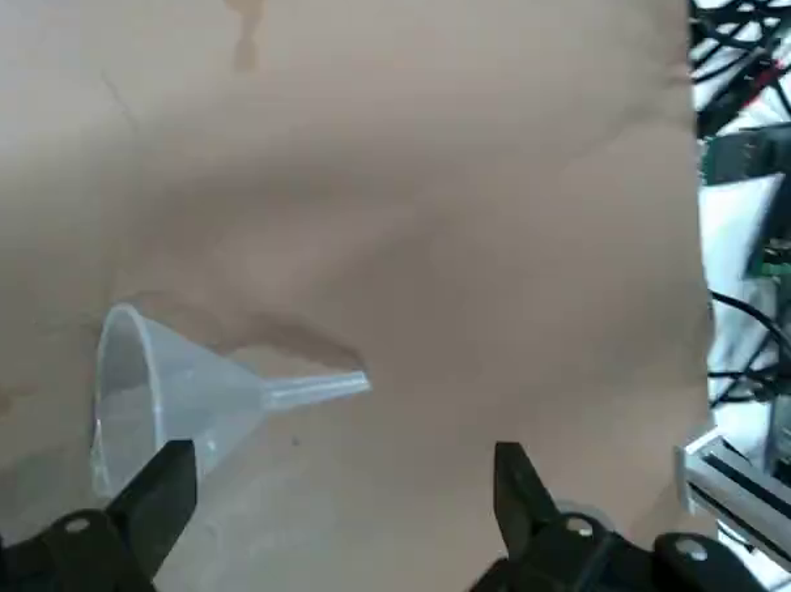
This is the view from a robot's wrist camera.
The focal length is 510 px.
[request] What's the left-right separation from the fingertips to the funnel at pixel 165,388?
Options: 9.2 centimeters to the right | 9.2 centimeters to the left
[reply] 9.2 centimeters to the left
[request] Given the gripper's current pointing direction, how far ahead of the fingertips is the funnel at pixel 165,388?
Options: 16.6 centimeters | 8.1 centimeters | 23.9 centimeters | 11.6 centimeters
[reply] 8.1 centimeters
